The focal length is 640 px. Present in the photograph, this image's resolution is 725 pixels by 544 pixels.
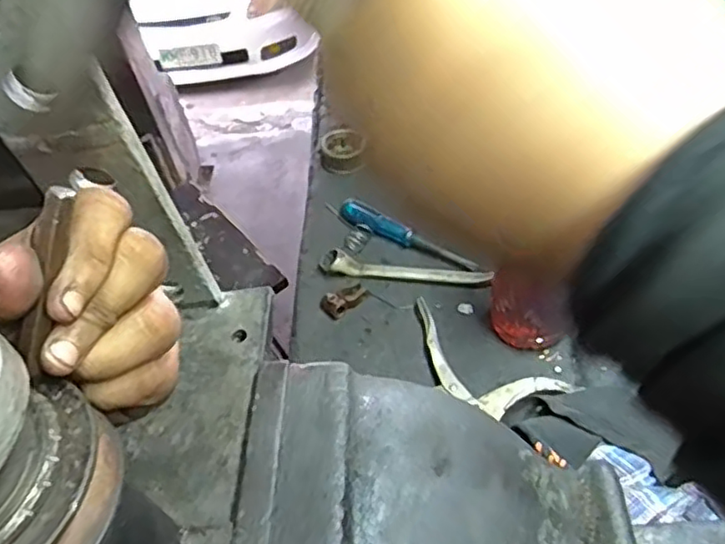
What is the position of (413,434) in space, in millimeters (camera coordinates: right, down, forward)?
(25, 79, 312)

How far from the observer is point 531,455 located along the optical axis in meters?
0.339

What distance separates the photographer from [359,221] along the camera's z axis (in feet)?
2.552

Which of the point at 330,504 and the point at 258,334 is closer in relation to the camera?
the point at 330,504

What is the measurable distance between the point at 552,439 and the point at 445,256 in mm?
284

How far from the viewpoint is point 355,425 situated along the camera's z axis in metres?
0.309

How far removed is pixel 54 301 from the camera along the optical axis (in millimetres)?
202

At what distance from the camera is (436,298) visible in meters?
0.698

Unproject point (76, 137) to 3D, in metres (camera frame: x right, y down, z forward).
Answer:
(-0.119, -0.056, 0.277)

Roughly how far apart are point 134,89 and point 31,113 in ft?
5.731

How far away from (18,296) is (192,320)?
0.172m

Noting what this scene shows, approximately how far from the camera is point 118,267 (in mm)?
215

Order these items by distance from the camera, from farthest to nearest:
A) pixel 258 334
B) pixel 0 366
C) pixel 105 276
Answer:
1. pixel 258 334
2. pixel 105 276
3. pixel 0 366

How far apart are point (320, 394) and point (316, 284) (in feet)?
1.397

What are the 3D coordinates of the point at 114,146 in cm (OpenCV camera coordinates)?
(-10.5, -5.3, 28.1)

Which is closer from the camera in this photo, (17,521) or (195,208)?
(17,521)

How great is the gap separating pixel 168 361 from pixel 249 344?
10.8 centimetres

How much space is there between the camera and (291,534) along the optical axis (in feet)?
0.886

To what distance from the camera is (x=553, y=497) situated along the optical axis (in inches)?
13.08

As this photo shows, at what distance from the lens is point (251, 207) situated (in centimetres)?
200.4

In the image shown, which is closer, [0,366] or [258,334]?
[0,366]

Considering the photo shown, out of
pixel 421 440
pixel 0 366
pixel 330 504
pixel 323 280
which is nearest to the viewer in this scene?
pixel 0 366

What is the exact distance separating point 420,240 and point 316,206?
6.30 inches
